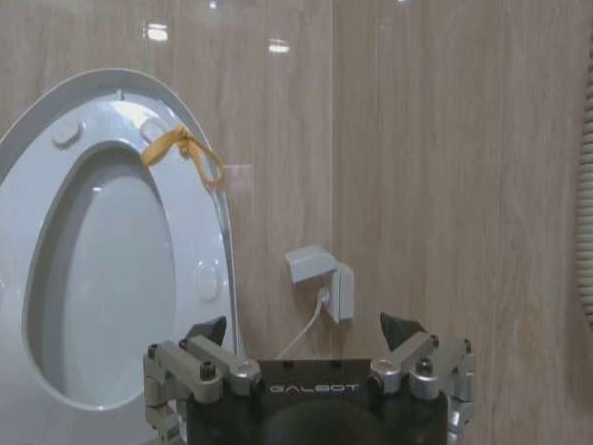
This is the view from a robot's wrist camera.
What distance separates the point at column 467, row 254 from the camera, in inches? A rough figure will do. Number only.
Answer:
16
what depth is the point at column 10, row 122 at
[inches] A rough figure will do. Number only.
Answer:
27
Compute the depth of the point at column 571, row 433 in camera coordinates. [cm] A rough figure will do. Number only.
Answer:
28
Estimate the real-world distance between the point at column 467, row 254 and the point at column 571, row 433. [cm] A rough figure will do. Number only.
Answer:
16
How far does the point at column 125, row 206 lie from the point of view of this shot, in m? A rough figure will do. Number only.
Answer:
0.53
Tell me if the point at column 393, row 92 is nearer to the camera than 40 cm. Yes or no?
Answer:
No
